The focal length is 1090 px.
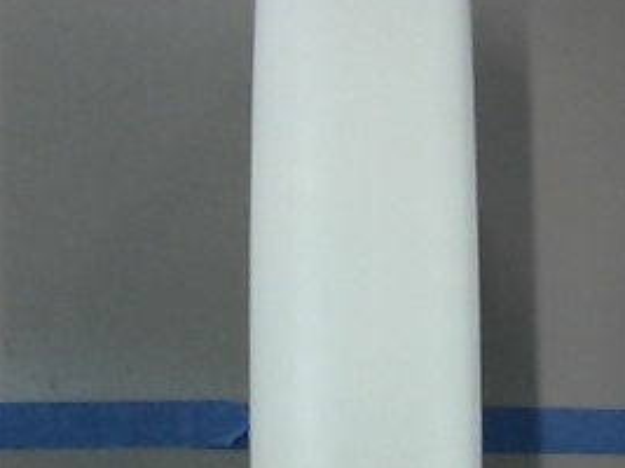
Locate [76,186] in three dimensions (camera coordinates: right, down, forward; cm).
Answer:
(-5.1, -1.0, 24.1)

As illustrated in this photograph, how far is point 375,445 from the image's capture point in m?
0.172

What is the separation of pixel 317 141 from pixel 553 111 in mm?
82

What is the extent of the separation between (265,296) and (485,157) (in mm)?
83

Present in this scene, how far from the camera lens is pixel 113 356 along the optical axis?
231 millimetres

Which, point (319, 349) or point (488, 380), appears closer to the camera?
point (319, 349)

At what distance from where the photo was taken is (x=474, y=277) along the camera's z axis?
0.187 meters

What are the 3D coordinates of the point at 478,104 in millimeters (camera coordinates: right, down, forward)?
(37, -29, 247)

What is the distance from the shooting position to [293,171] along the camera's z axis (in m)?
0.184

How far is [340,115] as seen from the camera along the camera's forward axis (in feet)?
0.610

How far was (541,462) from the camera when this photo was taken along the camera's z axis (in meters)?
0.226

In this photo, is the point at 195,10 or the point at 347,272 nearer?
the point at 347,272

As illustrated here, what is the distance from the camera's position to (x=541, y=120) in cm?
24.6

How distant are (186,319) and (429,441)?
0.253 ft

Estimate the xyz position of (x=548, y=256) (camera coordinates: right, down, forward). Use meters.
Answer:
(0.052, 0.005, 0.238)

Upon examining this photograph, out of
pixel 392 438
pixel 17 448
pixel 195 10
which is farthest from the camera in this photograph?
pixel 195 10

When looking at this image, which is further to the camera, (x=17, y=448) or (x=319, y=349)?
(x=17, y=448)

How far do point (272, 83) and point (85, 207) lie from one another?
6.9 cm

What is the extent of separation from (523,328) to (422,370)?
6.4 cm

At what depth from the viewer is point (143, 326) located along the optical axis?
0.764ft

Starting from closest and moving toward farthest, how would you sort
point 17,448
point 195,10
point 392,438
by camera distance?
1. point 392,438
2. point 17,448
3. point 195,10

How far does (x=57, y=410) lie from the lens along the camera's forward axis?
22.8 cm
